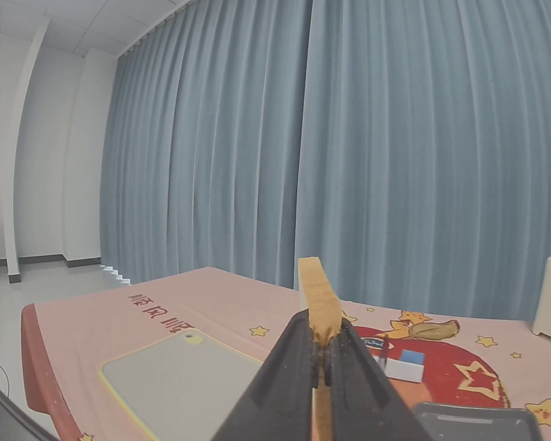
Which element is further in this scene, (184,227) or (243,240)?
(184,227)

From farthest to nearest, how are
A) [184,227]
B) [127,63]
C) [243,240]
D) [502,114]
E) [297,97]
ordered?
1. [127,63]
2. [184,227]
3. [243,240]
4. [297,97]
5. [502,114]

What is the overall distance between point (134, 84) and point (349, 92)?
2569mm

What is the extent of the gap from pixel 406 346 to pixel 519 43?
4.072ft

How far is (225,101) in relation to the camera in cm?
148.8

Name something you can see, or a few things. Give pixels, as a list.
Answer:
- bread [319, 300]

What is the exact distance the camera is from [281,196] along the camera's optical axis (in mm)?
1235

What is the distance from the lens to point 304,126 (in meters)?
1.13

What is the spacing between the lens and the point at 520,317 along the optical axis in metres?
0.66

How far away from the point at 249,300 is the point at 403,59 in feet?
3.74

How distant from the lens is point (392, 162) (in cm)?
93.3

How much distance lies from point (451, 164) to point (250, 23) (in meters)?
1.52

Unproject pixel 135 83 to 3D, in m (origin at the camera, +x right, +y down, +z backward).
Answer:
(-1.643, -1.463, -2.382)

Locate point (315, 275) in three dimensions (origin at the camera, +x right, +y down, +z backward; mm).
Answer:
(19, 27, -118)

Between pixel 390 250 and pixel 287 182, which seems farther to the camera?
pixel 287 182

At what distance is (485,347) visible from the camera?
1.029 ft

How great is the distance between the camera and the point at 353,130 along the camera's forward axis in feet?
3.40

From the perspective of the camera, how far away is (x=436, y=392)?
25.3 cm
